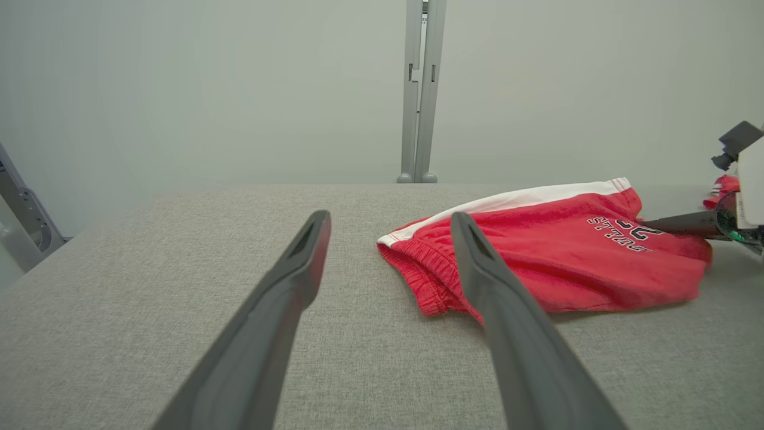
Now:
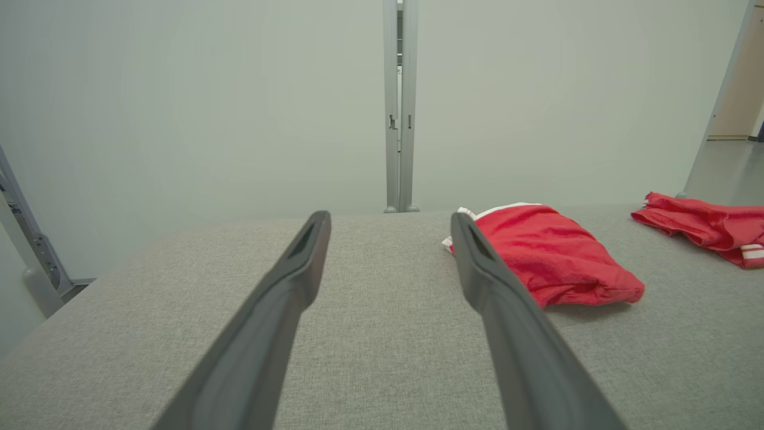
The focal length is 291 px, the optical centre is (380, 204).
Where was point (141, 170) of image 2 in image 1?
[125, 120]
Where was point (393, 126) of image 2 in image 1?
[412, 78]
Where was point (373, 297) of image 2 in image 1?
[385, 302]
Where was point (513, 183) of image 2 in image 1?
[546, 153]
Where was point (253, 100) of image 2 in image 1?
[248, 39]
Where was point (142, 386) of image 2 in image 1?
[72, 415]
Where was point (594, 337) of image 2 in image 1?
[687, 381]
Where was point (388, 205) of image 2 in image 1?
[402, 172]
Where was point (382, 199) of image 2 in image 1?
[395, 164]
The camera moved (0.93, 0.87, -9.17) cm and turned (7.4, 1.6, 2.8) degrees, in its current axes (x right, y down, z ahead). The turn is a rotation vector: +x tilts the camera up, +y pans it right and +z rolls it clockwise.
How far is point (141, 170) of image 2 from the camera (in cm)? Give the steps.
Same point in image 1: (125, 120)
Lens distortion: too large to triangulate
Estimated depth ≈ 75.7 cm
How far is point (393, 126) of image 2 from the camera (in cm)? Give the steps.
Same point in image 1: (412, 78)
Lens distortion: small
Corrected for the turn = (412, 78) rotated by (-7.4, -1.6, -2.8) degrees = (398, 120)
Parallax in y = 120 − 126 = -6 px, too small to triangulate
Estimated depth ≈ 77.5 cm
